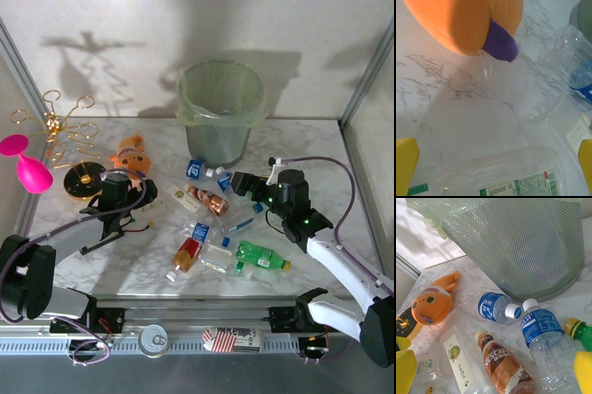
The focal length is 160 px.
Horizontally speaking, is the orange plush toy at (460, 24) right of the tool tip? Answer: No
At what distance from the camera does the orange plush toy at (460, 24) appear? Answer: Estimated at 0.117 m.
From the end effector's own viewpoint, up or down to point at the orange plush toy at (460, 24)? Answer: Up, in the camera frame.
